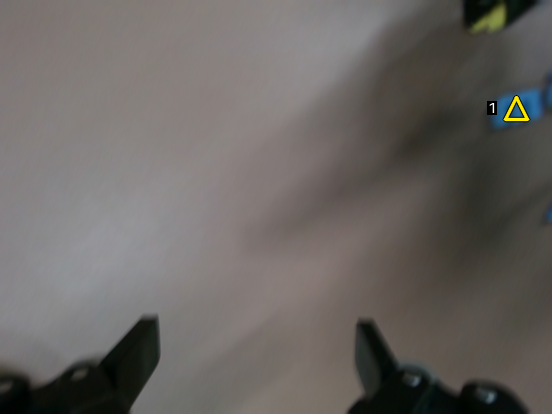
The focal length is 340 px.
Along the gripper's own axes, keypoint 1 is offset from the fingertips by 21 cm right, 14 cm up and 13 cm forward.
